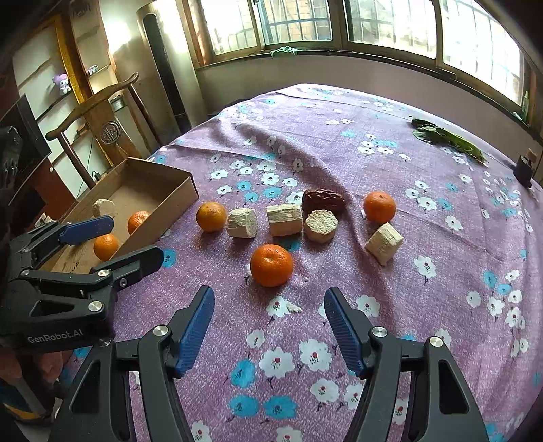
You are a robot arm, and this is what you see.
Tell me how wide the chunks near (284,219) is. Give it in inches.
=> Approximately 1.2 in
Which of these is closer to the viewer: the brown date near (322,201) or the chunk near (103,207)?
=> The brown date
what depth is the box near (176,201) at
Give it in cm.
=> Approximately 23.1 cm
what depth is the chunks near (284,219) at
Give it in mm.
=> Approximately 186 mm
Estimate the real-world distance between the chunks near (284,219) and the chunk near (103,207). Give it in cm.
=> Approximately 26.4 cm
